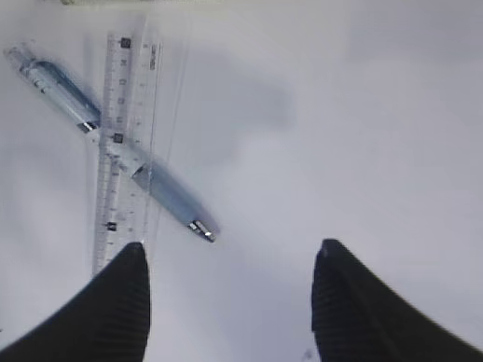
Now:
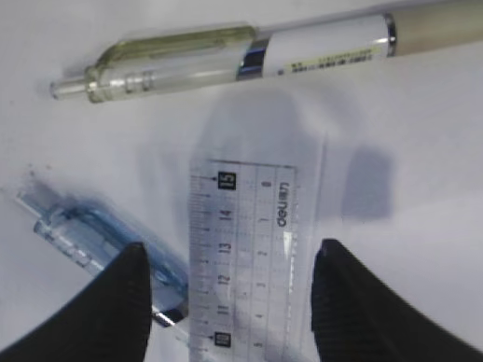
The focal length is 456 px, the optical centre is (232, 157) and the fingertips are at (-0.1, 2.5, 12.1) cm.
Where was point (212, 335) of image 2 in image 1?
[112, 135]
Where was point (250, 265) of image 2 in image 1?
[135, 92]
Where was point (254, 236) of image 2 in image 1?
[138, 74]
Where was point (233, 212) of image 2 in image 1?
[128, 60]
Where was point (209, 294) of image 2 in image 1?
[112, 109]
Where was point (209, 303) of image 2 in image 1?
[112, 115]
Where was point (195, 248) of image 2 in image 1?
[106, 82]
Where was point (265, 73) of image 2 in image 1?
out of view
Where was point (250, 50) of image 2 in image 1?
out of view
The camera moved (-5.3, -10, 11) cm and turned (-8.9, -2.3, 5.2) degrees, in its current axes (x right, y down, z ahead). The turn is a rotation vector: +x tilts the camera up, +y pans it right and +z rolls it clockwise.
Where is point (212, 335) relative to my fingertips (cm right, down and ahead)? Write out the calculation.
Match in image 1: (112, 135)
Lens distortion: small
Without the rotation = (112, 135) rotated by (8.9, 2.3, -5.2) degrees = (125, 74)
Disparity in y = 74 − 335 = -261 px
Pixels from centre = 74 − 157 = -83 px
Depth = (focal length × move down − pixels from centre × move ahead) ÷ disparity = (456 × (-10) − (-83) × 11) ÷ (-261) = (-4560 − (-913)) ÷ (-261) = -3647 ÷ (-261) = 14.0 cm
Right of the camera = (x − centre x) × depth ÷ focal length = (212 − 232) × 14.0 ÷ 456 = -0.6 cm
Down from the camera = (y − centre y) × depth ÷ focal length = (335 − 157) × 14.0 ÷ 456 = 5.5 cm
Offset = (right, down, depth) − fingertips = (-0.6, 5.5, 14.0) − (-0.1, 2.5, 12.1) = (-0.5, 3.0, 1.9) cm
Is that point where the fingertips would close? no
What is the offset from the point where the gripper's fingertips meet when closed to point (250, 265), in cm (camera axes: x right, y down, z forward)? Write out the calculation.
Match in image 1: (135, 92)
Lens distortion: small
Without the rotation = (135, 92) rotated by (8.9, 2.3, -5.2) degrees = (142, 27)
Disparity in y = 27 − 265 = -238 px
Pixels from centre = 27 − 157 = -130 px
Depth = (focal length × move down − pixels from centre × move ahead) ÷ disparity = (456 × (-10) − (-130) × 11) ÷ (-238) = (-4560 − (-1430)) ÷ (-238) = -3130 ÷ (-238) = 13.2 cm
Right of the camera = (x − centre x) × depth ÷ focal length = (250 − 232) × 13.2 ÷ 456 = 0.5 cm
Down from the camera = (y − centre y) × depth ÷ focal length = (265 − 157) × 13.2 ÷ 456 = 3.1 cm
Offset = (right, down, depth) − fingertips = (0.5, 3.1, 13.2) − (-0.1, 2.5, 12.1) = (0.6, 0.6, 1.1) cm
Is that point where the fingertips would close? maybe
